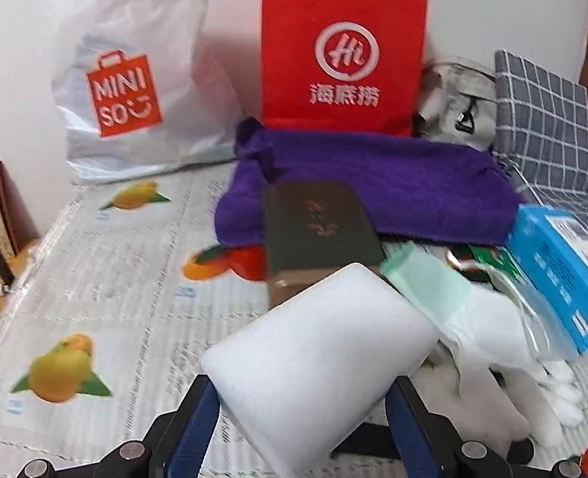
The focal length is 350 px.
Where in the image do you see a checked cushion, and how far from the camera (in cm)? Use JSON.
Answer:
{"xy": [545, 127], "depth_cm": 43.7}

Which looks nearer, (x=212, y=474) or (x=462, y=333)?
(x=212, y=474)

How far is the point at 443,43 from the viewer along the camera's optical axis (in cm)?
52.5

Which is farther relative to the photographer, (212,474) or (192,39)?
(192,39)

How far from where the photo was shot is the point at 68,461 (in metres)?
0.149

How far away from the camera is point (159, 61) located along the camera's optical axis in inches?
13.02

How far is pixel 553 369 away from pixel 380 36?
0.441 metres

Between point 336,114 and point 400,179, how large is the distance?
13.2cm

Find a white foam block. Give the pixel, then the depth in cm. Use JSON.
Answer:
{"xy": [319, 353], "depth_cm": 10.2}

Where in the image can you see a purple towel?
(365, 190)

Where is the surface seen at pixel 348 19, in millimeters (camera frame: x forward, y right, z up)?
(398, 69, 299)

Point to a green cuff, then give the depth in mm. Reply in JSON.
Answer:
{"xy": [432, 285], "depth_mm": 198}

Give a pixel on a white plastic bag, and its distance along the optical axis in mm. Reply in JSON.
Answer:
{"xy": [127, 65], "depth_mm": 324}

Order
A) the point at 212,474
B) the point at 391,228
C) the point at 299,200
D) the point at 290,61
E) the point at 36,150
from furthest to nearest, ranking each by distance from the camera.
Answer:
the point at 36,150
the point at 290,61
the point at 391,228
the point at 299,200
the point at 212,474

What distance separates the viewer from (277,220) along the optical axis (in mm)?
249

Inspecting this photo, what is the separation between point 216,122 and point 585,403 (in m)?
0.498

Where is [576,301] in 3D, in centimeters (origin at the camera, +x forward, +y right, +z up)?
(23.1, 25.2, -4.4)

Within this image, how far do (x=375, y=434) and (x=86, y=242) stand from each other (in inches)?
13.05

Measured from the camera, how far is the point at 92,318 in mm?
246

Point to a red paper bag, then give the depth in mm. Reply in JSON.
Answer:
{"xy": [342, 54], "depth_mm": 428}

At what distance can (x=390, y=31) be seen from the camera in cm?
41.0

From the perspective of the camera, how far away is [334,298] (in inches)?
4.62

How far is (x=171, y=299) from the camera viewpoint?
267 mm
